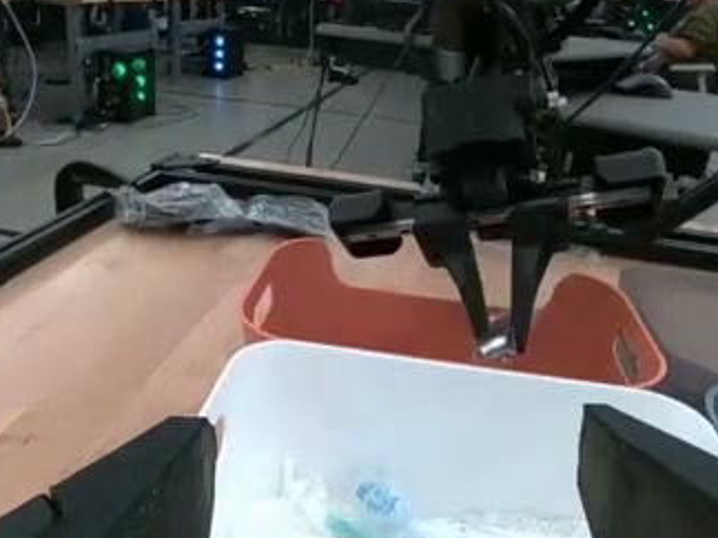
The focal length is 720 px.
Q: how far apart the point at (251, 21) and the white tray @ (346, 397)
Report lengths in cm. A rough figure will do. Write numbers in words.
A: Four hundred sixty-five centimetres
Q: Which is nearer in depth, the point at (251, 21) or the white tray @ (346, 397)?
A: The white tray @ (346, 397)
Q: Which of the point at (38, 91) and the point at (391, 213) is the camera farther from?
A: The point at (38, 91)
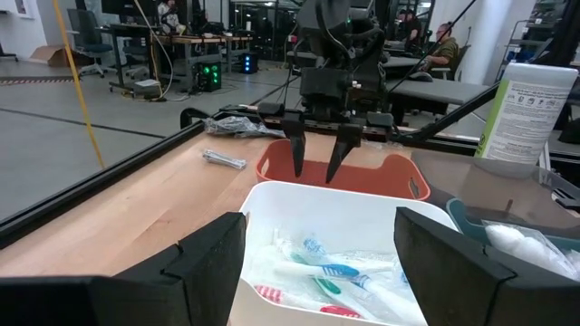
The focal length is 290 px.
Q: how far apart the orange plastic tray @ (399, 175) and the point at (333, 194)
Report lengths in cm. A rough figure will do. Write numbers in words.
A: Sixteen centimetres
Q: Which is nearer in depth, the orange plastic tray @ (399, 175) or the white rounded plastic tray @ (362, 213)?
A: The white rounded plastic tray
Q: Which of the point at (402, 159) and the point at (378, 215) is the camera farther from?
A: The point at (402, 159)
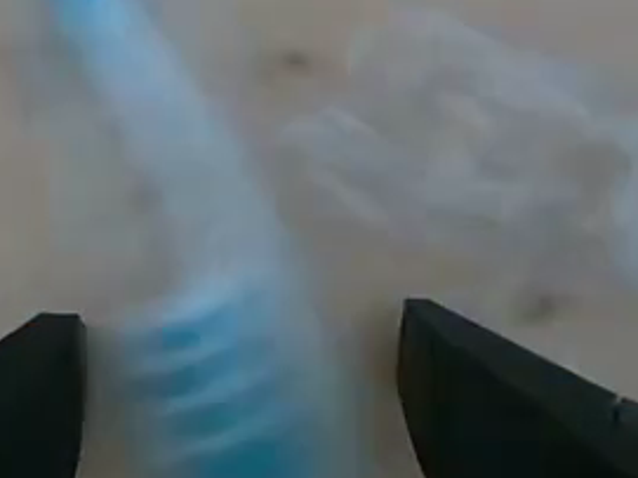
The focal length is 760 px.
Q: how far apart the blue toothbrush @ (229, 403) and the point at (450, 323)
Report lengths in cm. A rough figure will do. Write numbers in words.
A: Three centimetres
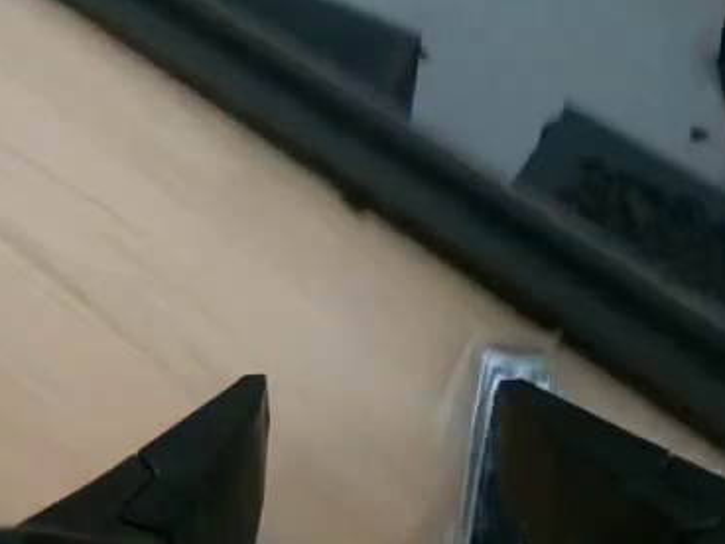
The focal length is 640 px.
Q: how far apart the point at (402, 172) and the point at (274, 245)
Report lengths in cm. A rough figure will do. Write numbers in words.
A: Four centimetres
